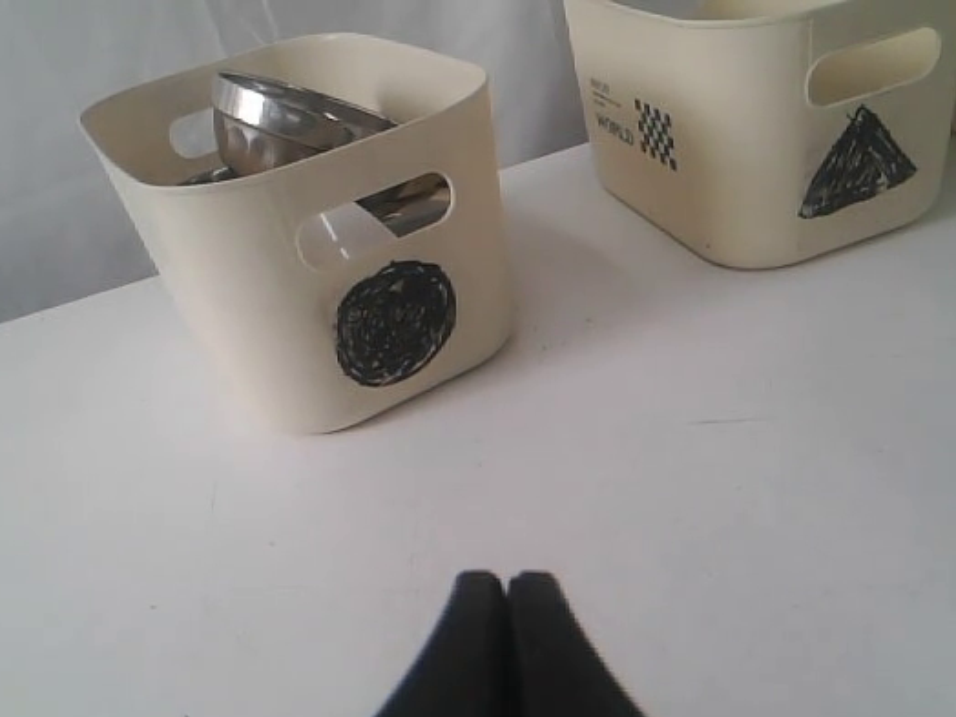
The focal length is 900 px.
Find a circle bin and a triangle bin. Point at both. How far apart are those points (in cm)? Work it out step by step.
Circle bin: pixel (318, 227), depth ≈ 42.6 cm
Triangle bin: pixel (770, 110), depth ≈ 45.7 cm
Gap across the image ≈ 23.2 cm
Depth gap = 45.7 - 42.6 = 3.1 cm
Distance = sqrt(gap across the image^2 + depth gap^2) = sqrt(23.2^2 + 3.1^2) = 23.4 cm
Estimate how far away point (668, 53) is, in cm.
47.8
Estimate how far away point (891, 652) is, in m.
0.299
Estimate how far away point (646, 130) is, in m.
0.541
